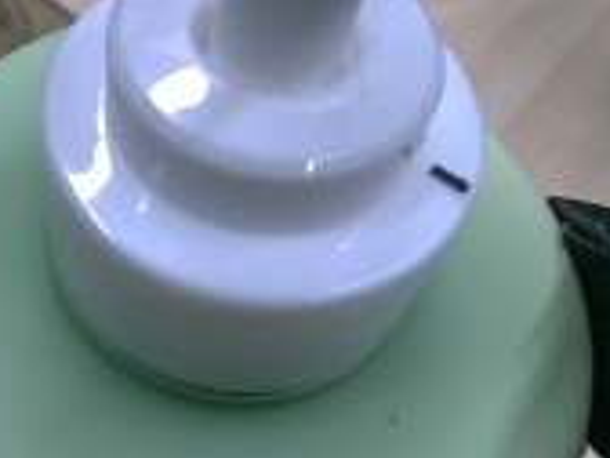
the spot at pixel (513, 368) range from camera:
3.4 inches
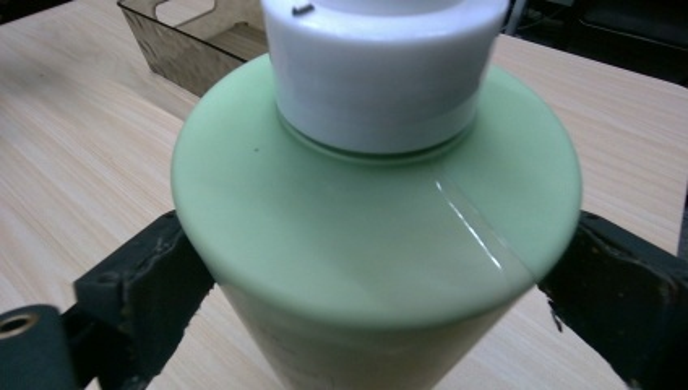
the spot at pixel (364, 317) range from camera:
2.1 inches
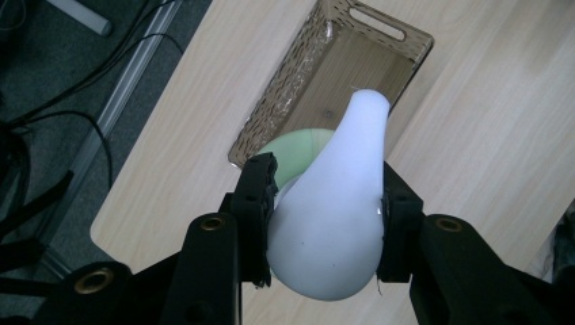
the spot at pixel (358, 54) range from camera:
17.3 inches
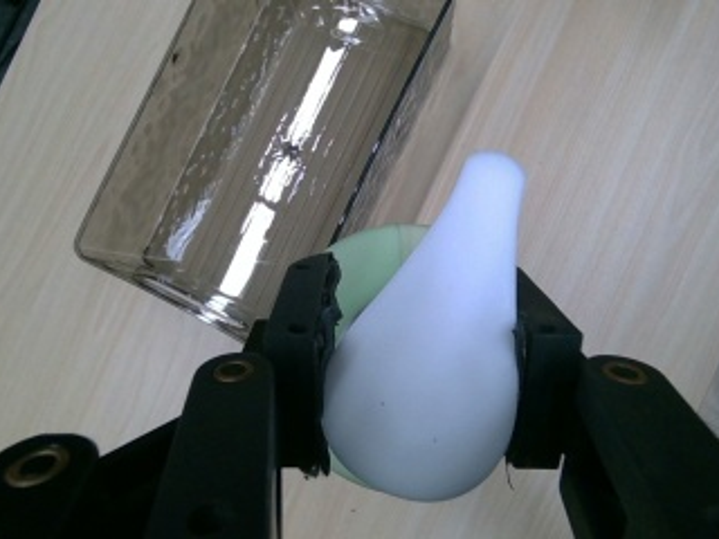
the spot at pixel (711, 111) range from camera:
13.5 inches
